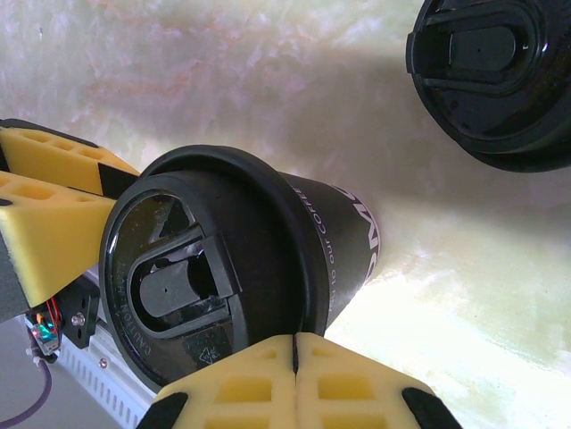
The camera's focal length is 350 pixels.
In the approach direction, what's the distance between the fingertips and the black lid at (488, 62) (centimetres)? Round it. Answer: Something like 6 cm.
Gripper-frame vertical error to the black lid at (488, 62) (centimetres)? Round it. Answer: It's 7 cm up.
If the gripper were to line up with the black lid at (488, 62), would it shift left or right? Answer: Hmm, right.
